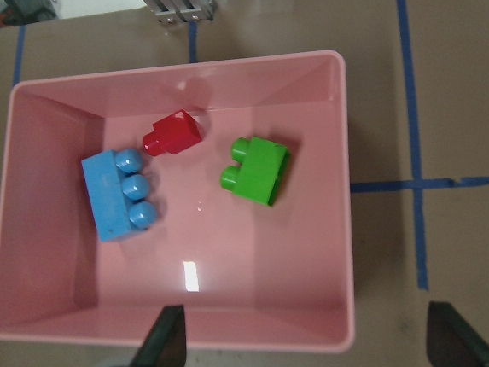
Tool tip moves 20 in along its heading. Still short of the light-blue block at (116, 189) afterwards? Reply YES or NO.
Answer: NO.
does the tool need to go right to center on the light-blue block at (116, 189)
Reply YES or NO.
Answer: NO.
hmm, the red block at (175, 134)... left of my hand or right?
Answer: Left.
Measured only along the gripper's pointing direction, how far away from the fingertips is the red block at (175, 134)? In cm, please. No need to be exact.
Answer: About 27 cm.
